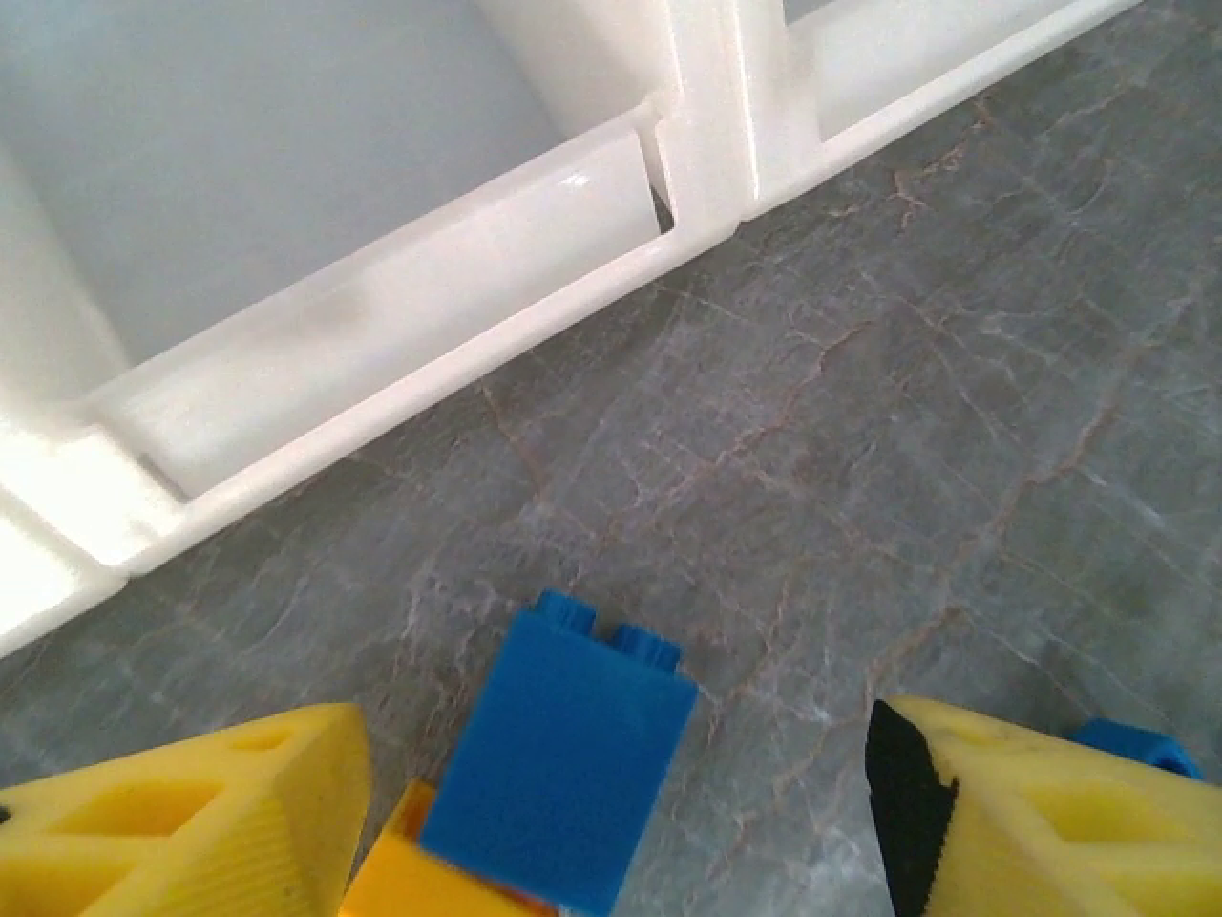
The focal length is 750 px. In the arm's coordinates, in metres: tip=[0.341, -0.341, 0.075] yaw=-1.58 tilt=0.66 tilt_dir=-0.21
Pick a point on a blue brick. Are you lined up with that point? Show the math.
Blue brick: at (550, 774)
Where the gripper would land if lowered straight down: (588, 712)
Offset right in the image: about -0.006 m
Offset up in the image: about -0.009 m
Image right, in the arm's axes = (cos(yaw), sin(yaw)) = (cos(-1.58), sin(-1.58)) = (-0.009, -1.000)
Image up, in the arm's axes = (-sin(yaw), cos(yaw)) = (1.000, -0.009)
Move = offset right * image right + offset up * image up = -0.006 * (-0.009, -1.000) + (-0.009) * (1.000, -0.009) = (-0.009, 0.006) m
Target = tip + move = (0.341, -0.341) + (-0.009, 0.006) = (0.332, -0.335) m
Length of the move = sqrt((-0.009)^2 + 0.006^2) = 0.011 m
Lined up (within 0.02 m)? 0.011 < 0.02, so yes
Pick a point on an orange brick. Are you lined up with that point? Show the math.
Orange brick: at (411, 875)
Where the gripper would land if lowered straight down: (588, 712)
Offset right in the image: about -0.026 m
Offset up in the image: about -0.023 m
Image right, in the arm's axes = (cos(yaw), sin(yaw)) = (cos(-1.58), sin(-1.58)) = (-0.009, -1.000)
Image up, in the arm's axes = (-sin(yaw), cos(yaw)) = (1.000, -0.009)
Move = offset right * image right + offset up * image up = -0.026 * (-0.009, -1.000) + (-0.023) * (1.000, -0.009) = (-0.023, 0.026) m
Target = tip + move = (0.341, -0.341) + (-0.023, 0.026) = (0.318, -0.315) m
Length of the move = sqrt((-0.023)^2 + 0.026^2) = 0.035 m
Lined up (within 0.02 m)? 0.035 >= 0.02, so no
